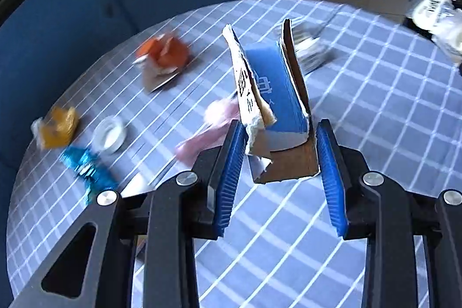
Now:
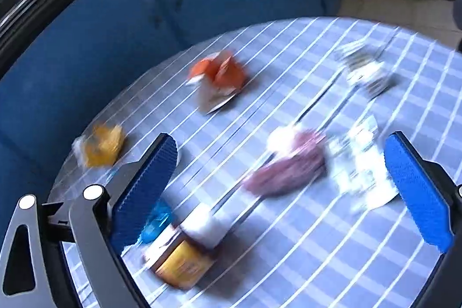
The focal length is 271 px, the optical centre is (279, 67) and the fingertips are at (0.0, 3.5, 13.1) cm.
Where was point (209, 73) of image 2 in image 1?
[153, 53]
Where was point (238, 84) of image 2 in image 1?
[181, 63]
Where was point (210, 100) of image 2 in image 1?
[154, 79]
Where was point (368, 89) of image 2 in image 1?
[304, 63]
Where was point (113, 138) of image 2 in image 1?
[68, 119]
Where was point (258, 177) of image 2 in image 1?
[191, 147]
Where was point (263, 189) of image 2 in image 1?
[195, 159]
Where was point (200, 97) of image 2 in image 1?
[144, 77]
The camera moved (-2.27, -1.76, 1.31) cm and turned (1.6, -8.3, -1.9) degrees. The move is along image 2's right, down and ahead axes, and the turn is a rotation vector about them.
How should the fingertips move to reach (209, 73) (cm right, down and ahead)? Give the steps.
In image 1: (153, 53)
Lens distortion: too large to triangulate
Depth by eye ≈ 27.9 cm
Right of the camera ≈ -7.4 cm
Down from the camera ≈ 0.6 cm
From the fingertips = (right, down, depth) - fingertips = (-7.4, 0.6, 27.9) - (0.0, 3.5, 13.1) = (-7.4, -2.9, 14.8) cm
Between the fingers? no
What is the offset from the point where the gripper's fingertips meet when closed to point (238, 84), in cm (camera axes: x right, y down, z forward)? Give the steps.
In image 1: (181, 63)
Lens distortion: small
Without the rotation = (181, 63) rotated by (-1.6, 8.3, 1.9) degrees = (224, 68)
Disparity in y = 68 - 84 = -16 px
Pixels from centre = 68 - 67 = 1 px
Depth = (focal length * move down - pixels from centre * move ahead) / disparity = (271 * (-1.76) - 1 * 1.31) / (-16) = (-476.96 - 1.31) / (-16) = -478.27 / (-16) = 29.9 cm
Right of the camera = (x - centre x) * depth / focal length = (238 - 279) * 29.9 / 271 = -4.5 cm
Down from the camera = (y - centre y) * depth / focal length = (84 - 67) * 29.9 / 271 = 1.9 cm
From the fingertips = (right, down, depth) - fingertips = (-4.5, 1.9, 29.9) - (0.0, 3.5, 13.1) = (-4.5, -1.6, 16.8) cm
Between the fingers? no
